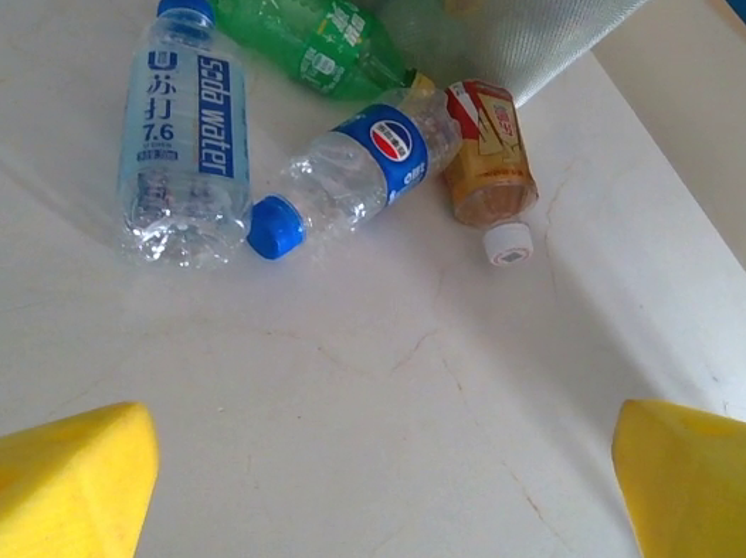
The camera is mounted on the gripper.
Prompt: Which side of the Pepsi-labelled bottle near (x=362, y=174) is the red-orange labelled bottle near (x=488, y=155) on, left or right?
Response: Right

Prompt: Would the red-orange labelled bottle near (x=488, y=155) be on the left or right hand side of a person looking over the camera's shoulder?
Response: Right

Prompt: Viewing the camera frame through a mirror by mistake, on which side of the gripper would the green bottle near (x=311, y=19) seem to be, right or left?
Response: Right

